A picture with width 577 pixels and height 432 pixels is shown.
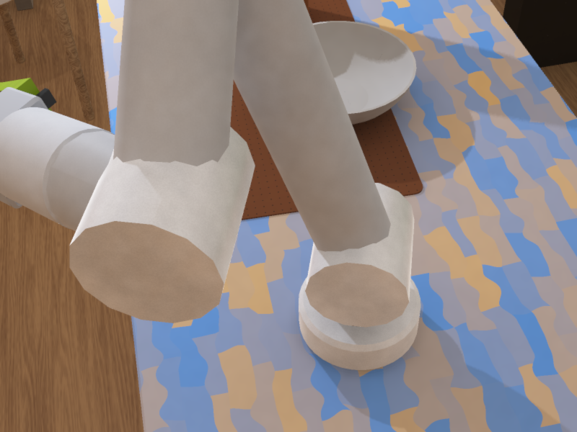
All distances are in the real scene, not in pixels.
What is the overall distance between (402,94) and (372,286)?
0.311 metres

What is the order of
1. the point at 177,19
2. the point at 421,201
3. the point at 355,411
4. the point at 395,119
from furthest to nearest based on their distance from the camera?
the point at 395,119
the point at 421,201
the point at 355,411
the point at 177,19

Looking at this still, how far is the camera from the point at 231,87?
1.403ft

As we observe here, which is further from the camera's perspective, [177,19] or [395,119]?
[395,119]

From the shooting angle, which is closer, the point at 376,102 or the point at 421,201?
the point at 421,201

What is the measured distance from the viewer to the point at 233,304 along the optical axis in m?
0.730

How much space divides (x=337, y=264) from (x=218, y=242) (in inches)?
8.32

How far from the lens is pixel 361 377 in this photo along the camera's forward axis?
2.207ft

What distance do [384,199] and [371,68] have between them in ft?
1.129

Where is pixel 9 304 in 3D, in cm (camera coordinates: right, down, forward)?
(-62.6, 19.8, 182.0)

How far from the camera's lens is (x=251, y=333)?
707mm

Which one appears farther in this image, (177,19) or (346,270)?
(346,270)

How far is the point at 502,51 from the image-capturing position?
979 mm

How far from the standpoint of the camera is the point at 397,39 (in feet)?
3.002

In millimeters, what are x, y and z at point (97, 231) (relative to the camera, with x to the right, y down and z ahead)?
(-90, 7, 383)

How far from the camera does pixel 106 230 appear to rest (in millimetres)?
381

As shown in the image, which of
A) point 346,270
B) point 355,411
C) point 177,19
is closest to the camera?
point 177,19

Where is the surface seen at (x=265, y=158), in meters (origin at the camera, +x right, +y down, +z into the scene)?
(-0.024, -0.062, 0.859)

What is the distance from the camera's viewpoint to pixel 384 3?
1.060 metres

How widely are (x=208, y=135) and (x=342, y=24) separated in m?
0.572

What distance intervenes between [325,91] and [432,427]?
29.0cm

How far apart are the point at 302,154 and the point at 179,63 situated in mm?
151

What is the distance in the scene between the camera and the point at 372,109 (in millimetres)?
832
